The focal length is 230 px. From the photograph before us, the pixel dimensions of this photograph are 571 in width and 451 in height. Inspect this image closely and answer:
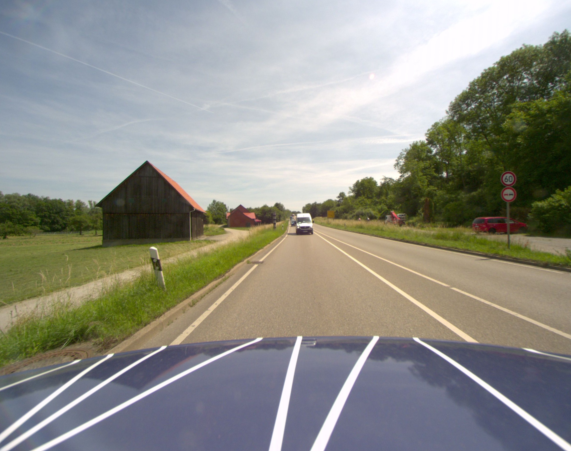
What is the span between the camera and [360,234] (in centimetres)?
2469

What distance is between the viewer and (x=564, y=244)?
531 inches

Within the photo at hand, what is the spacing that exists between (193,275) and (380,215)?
53520 mm

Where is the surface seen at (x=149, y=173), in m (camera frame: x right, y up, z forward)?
(-17.63, 6.86, 30.97)

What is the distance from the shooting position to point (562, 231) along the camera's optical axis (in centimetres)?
1696

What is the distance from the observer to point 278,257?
10887 millimetres

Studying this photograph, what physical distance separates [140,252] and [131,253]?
804mm

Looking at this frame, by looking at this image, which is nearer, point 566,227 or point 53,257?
point 566,227

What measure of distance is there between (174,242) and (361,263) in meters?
29.0

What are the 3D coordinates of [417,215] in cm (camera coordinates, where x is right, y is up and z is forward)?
(2887, 207, 4745)

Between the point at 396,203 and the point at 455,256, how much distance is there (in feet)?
155

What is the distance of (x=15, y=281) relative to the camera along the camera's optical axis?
13.0 m

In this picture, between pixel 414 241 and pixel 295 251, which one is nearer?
pixel 295 251

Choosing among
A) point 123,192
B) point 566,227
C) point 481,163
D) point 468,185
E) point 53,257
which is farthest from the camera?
point 468,185

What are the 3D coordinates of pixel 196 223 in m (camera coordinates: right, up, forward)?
(-13.63, 0.37, 36.21)

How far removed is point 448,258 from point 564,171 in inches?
1148

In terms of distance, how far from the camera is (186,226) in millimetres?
31948

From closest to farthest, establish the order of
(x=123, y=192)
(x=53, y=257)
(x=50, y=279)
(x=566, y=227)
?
(x=50, y=279), (x=566, y=227), (x=53, y=257), (x=123, y=192)

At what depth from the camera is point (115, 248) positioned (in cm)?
2864

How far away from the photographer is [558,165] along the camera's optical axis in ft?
74.0

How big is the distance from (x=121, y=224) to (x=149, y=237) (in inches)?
143

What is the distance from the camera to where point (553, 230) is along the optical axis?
1775 cm

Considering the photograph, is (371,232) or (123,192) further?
(123,192)
